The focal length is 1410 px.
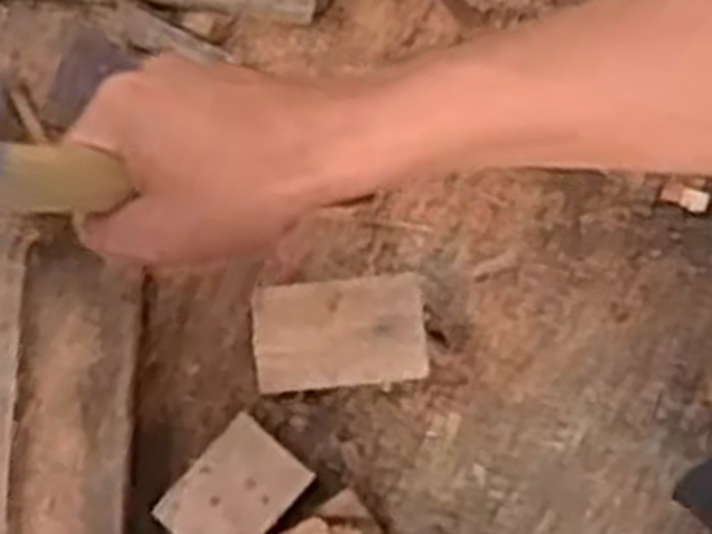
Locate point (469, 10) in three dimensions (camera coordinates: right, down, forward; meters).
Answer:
(0.072, -0.162, 0.893)

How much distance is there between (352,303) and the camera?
809 millimetres

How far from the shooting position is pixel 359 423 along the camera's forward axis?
84.6 centimetres

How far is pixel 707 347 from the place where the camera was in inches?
34.15

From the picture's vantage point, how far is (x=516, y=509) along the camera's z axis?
0.843 meters

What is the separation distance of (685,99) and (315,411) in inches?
17.41

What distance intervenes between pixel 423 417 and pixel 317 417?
63 millimetres

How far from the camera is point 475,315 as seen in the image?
86.4 centimetres

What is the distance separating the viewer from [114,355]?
0.813 meters

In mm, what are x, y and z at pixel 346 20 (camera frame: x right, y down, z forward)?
(-6, -156, 888)

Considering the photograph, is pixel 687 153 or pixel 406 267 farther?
pixel 406 267

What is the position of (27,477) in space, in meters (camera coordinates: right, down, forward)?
(-0.187, 0.120, 0.798)

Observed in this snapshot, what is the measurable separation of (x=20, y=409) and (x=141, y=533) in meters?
0.106

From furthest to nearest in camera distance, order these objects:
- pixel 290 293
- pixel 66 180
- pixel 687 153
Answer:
1. pixel 290 293
2. pixel 66 180
3. pixel 687 153

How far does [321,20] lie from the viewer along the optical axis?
888mm

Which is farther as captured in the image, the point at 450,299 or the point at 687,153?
the point at 450,299

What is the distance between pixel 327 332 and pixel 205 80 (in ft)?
1.065

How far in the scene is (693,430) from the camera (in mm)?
860

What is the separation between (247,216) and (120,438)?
13.79 inches

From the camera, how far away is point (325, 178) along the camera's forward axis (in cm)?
48.5

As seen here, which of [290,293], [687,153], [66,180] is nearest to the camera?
[687,153]

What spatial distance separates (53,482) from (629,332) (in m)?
0.354

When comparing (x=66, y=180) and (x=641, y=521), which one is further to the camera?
(x=641, y=521)
